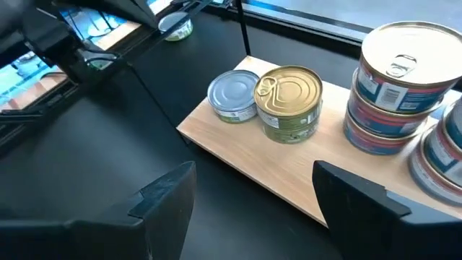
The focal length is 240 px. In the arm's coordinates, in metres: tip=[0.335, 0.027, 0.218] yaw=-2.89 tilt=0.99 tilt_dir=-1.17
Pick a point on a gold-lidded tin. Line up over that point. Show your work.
Gold-lidded tin: pixel (287, 92)
Spot straight below the gripper: (285, 248)
Gap right in the image ≈ 0.027 m
Gap up in the image ≈ 0.156 m
Image right, in the arm's axes = (cos(yaw), sin(yaw)) = (cos(-2.89), sin(-2.89)) = (-0.969, -0.249)
Image up, in the arm's axes = (-sin(yaw), cos(yaw)) = (0.249, -0.969)
Move = gap right × image right + gap up × image up = 0.027 × (-0.969, -0.249) + 0.156 × (0.249, -0.969) = (0.013, -0.158) m
Target = tip + move = (0.335, 0.027) + (0.013, -0.158) = (0.348, -0.131) m
Distance to move = √(0.013² + (-0.158)²) = 0.159 m
Already lined up (within 0.02 m)? 0.159 ≥ 0.02, so no
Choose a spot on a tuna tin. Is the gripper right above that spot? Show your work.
Tuna tin: pixel (229, 93)
Spot straight below the gripper: (285, 248)
Gap right in the image ≈ -0.054 m
Gap up in the image ≈ 0.203 m
Image right, in the arm's axes = (cos(yaw), sin(yaw)) = (cos(-2.89), sin(-2.89)) = (-0.969, -0.249)
Image up, in the arm's axes = (-sin(yaw), cos(yaw)) = (0.249, -0.969)
Move = gap right × image right + gap up × image up = -0.054 × (-0.969, -0.249) + 0.203 × (0.249, -0.969) = (0.103, -0.183) m
Target = tip + move = (0.335, 0.027) + (0.103, -0.183) = (0.438, -0.156) m
Distance to move = √(0.103² + (-0.183)²) = 0.210 m
Lined up (within 0.02 m)? 0.210 ≥ 0.02, so no
